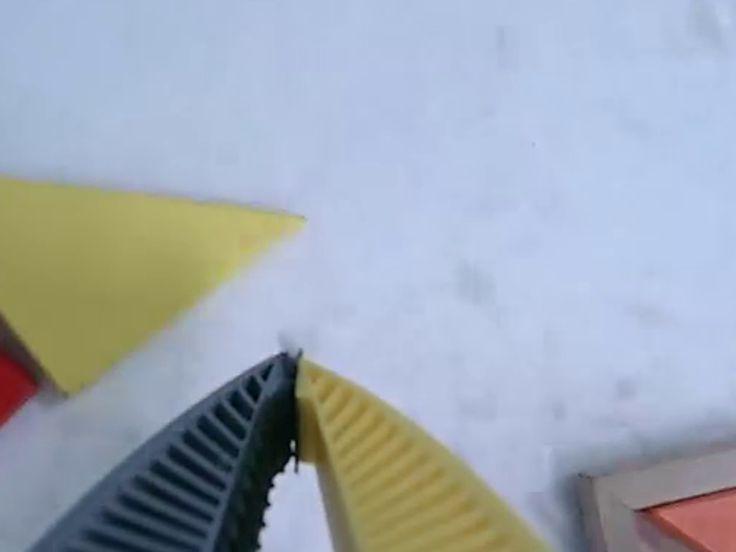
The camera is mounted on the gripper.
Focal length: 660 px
### What's the spatial distance between the yellow triangle near (x=85, y=259) and the tray near (x=618, y=507) (inches)?
5.7 inches.

### What's the spatial distance between the spot at pixel (x=174, y=3) and the spot at pixel (x=104, y=248) (inches)?
2.8 inches.

### What's the spatial distance between the spot at pixel (x=355, y=221) and the spot at pixel (x=598, y=85) (inches)?
3.4 inches.

### What's the spatial distance between the spot at pixel (x=675, y=178) and the spot at pixel (x=462, y=82) (inches)?
2.7 inches.

### I'm trying to tell which is farther from the camera, the yellow triangle near (x=85, y=259) or the spot at pixel (x=462, y=82).
The spot at pixel (x=462, y=82).

### Depth to the tray near (x=618, y=507), please. Use inches.
6.8 inches.

### What is the distance between the camera and the spot at pixel (x=174, y=3) (inches)?
6.9 inches.

### What's the depth of the spot at pixel (x=598, y=85) in this frame (inches)?
7.8 inches.

